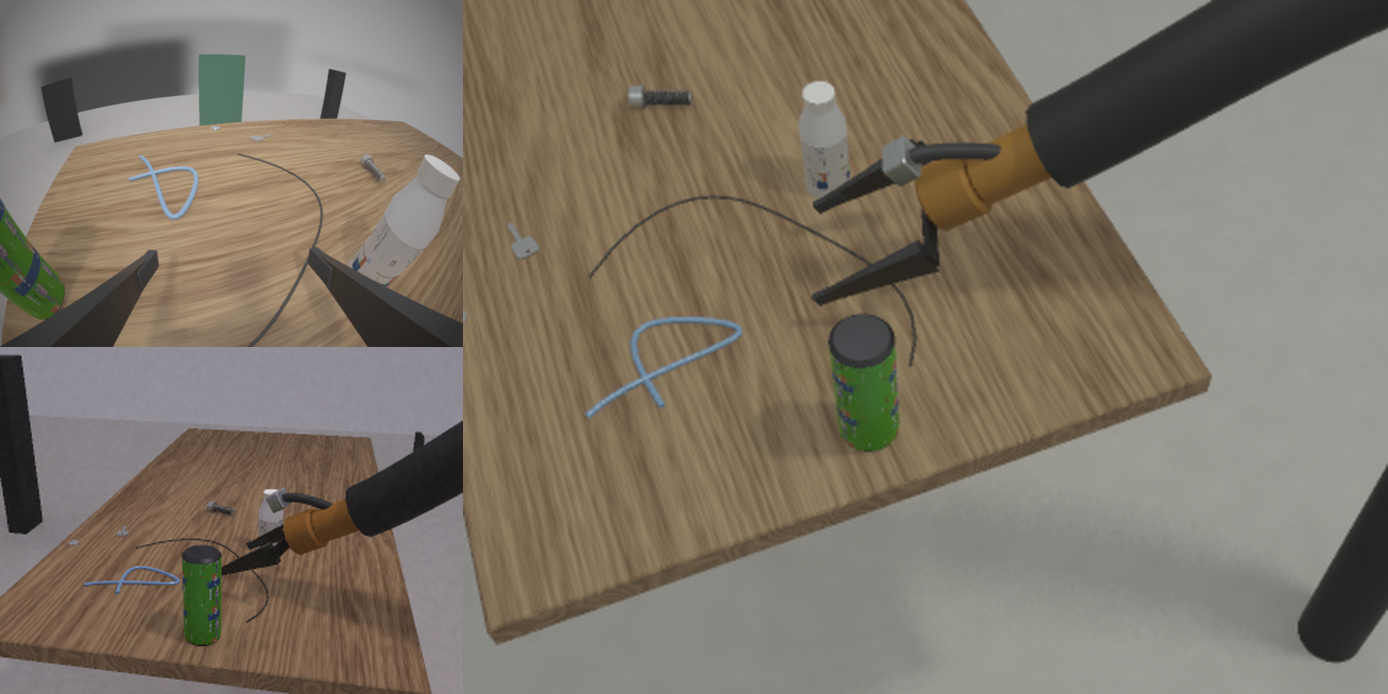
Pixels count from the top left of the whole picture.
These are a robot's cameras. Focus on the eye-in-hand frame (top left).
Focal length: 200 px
> In the gripper's frame of reference, is the bolt up or down from the jaws' axis, and how much?
59 mm up
> In the gripper's frame of reference, is the key up or down from the jaws' axis, and how much?
118 mm up
> In the gripper's frame of reference, is the coin up or down from the jaws' axis, and how much?
145 mm up
> How much do the fingers need to go left or right to get in line with the key?
57 mm right
> Do we move right or left to line up with the bolt?
right
